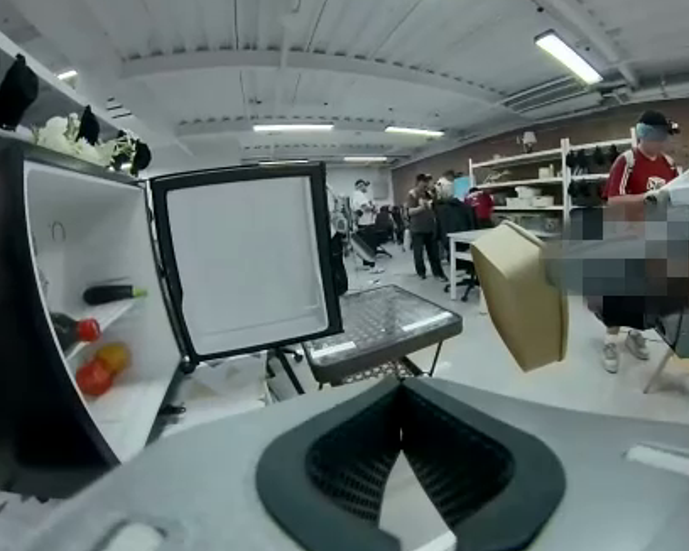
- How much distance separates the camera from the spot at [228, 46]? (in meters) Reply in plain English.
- The range from the camera to the spot at [228, 46] is 1.984m.
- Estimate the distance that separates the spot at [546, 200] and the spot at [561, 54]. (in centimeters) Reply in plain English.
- The vector from the spot at [546, 200] to the spot at [561, 54] has a length of 230.8cm.
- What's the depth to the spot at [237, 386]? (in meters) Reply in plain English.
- From the viewpoint of this photo, the spot at [237, 386] is 0.572m away.
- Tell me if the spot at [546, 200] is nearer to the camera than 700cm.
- Yes.
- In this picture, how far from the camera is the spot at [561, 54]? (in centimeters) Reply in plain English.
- In camera coordinates, the spot at [561, 54] has a depth of 129.1cm.
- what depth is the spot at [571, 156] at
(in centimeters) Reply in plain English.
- The depth of the spot at [571, 156] is 241.5cm.
